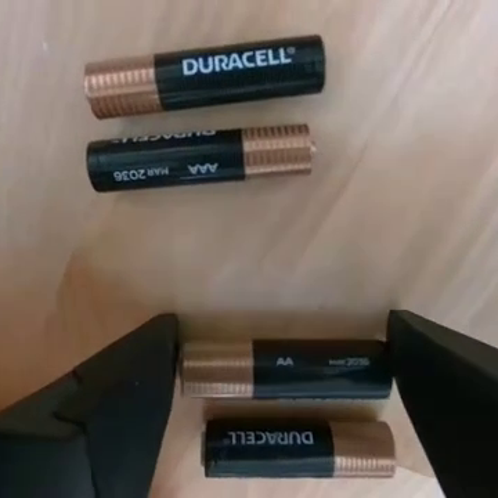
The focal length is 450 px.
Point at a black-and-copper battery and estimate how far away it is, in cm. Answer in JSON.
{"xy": [273, 68], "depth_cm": 7.7}
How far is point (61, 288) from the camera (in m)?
0.10
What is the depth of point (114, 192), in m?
0.09
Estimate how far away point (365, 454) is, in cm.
10.5
